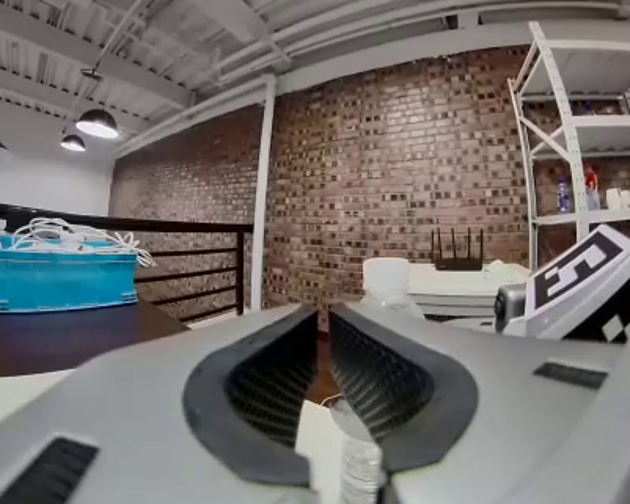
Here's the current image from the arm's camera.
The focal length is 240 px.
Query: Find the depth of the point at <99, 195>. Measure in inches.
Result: 140.2 in
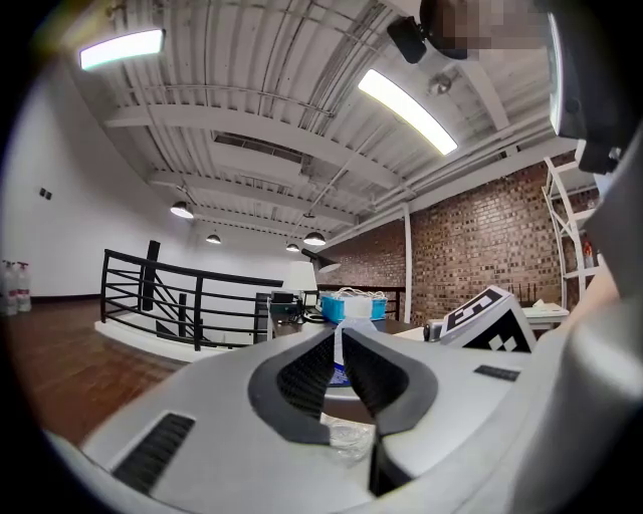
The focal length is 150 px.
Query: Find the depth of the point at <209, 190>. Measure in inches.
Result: 101.0 in
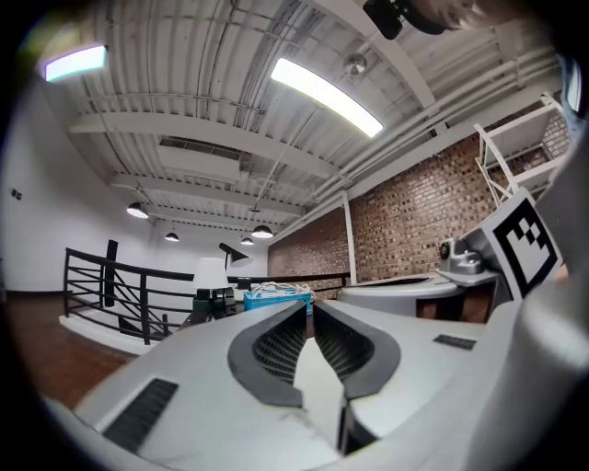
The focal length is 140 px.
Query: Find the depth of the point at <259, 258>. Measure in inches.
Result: 207.5 in
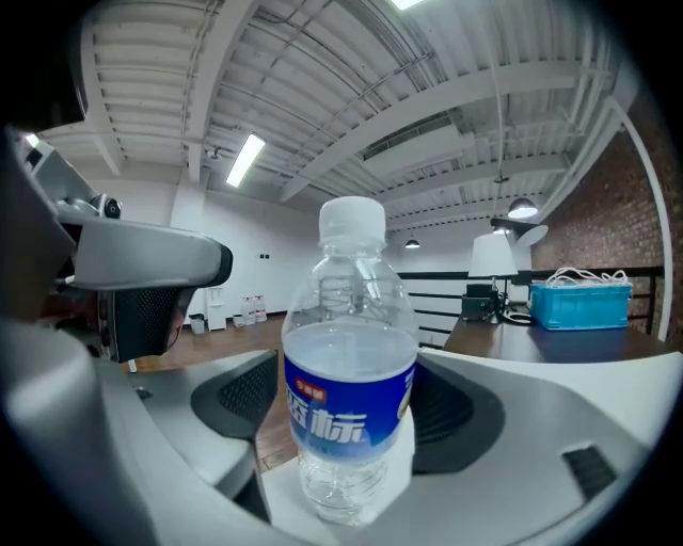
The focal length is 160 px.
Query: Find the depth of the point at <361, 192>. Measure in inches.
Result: 137.0 in
